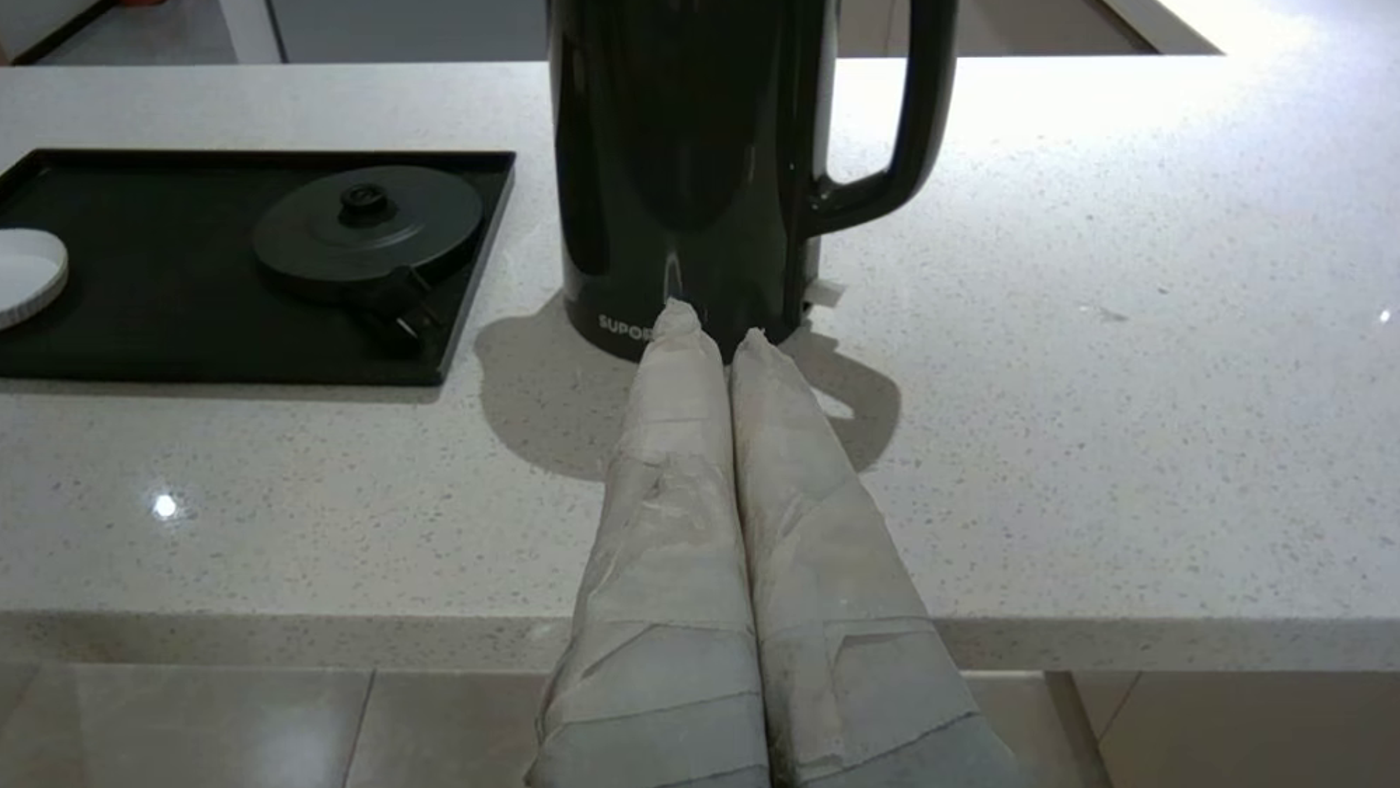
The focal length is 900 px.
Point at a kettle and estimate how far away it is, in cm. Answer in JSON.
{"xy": [715, 135], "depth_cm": 38.6}
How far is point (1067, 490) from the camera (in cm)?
39.9
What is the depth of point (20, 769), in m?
1.194
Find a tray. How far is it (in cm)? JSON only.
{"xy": [153, 288], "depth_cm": 52.8}
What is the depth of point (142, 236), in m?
0.570
